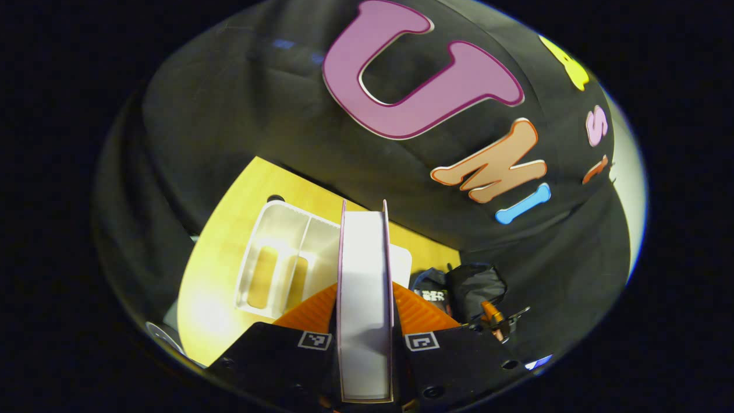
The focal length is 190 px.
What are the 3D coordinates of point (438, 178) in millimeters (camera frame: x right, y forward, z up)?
(202, 495, 90)

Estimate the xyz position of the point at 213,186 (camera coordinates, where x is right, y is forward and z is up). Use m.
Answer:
(-0.533, 0.482, 0.079)

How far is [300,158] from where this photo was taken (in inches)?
19.96

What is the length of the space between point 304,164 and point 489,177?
558mm

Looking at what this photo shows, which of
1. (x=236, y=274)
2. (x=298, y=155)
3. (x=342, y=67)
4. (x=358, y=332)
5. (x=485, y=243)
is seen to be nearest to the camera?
(x=358, y=332)

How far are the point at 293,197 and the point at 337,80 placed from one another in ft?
1.33

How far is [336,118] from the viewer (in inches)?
14.56

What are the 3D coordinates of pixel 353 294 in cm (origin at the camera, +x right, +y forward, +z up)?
(-0.9, 10.8, -6.4)

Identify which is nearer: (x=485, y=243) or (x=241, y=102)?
(x=241, y=102)

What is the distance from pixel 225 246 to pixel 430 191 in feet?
1.99

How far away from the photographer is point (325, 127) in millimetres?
396

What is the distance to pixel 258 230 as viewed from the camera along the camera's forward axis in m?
0.28

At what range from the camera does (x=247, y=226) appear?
421 millimetres

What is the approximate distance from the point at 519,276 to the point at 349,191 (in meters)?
1.22

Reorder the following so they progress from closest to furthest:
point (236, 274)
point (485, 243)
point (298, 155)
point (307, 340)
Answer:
point (307, 340) → point (236, 274) → point (298, 155) → point (485, 243)

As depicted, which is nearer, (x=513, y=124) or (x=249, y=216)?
(x=513, y=124)

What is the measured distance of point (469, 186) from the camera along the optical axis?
50.5 cm

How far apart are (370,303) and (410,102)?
338 millimetres

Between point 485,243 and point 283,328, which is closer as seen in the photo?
point 283,328

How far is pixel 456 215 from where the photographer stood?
0.65m

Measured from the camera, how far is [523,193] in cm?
50.9

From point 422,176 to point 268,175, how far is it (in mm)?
472

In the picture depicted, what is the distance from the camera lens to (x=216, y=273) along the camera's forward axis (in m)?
0.31
